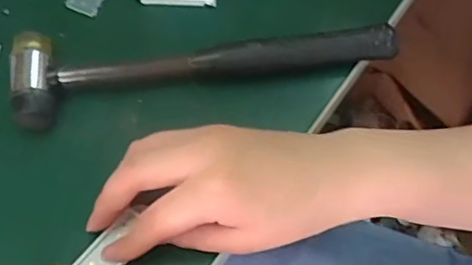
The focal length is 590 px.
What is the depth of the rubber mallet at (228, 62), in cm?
37.2
